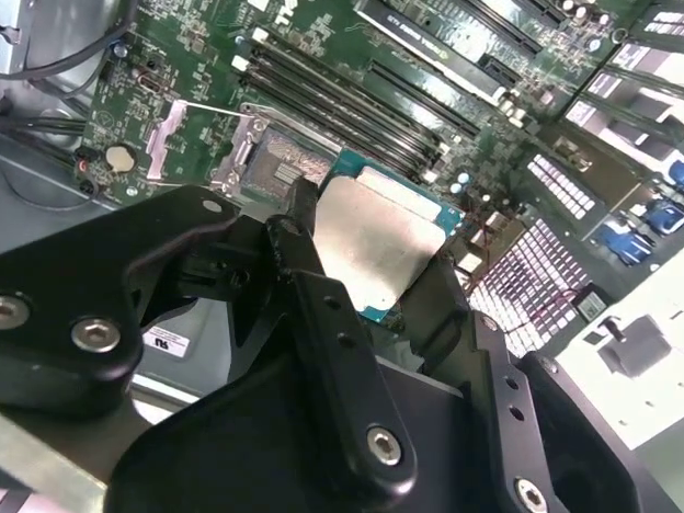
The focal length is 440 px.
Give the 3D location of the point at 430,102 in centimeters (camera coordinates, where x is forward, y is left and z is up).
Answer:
(29.8, -6.1, 10.6)

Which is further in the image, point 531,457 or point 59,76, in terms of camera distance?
point 59,76

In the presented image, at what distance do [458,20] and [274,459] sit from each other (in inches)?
11.28

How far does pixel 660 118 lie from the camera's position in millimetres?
288

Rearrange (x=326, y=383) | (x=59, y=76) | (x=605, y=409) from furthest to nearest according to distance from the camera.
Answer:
(x=605, y=409)
(x=59, y=76)
(x=326, y=383)

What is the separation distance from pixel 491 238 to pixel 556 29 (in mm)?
147

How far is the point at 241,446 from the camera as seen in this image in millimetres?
61

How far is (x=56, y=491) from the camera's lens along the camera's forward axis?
0.054m

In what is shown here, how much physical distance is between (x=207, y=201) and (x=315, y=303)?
0.138 ft

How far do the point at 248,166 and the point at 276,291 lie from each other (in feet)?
0.809

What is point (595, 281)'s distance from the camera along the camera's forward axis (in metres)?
0.234

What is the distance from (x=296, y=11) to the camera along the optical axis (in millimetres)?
270

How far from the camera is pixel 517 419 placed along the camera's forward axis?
0.083m

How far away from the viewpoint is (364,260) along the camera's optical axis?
0.472 ft

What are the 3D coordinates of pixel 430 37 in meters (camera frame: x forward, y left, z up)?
(0.216, -0.044, 0.109)

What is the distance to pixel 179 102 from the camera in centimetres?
25.3

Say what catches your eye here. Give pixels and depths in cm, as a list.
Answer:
- cpu (377, 242): 14.0 cm

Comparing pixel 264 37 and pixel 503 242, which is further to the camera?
pixel 503 242
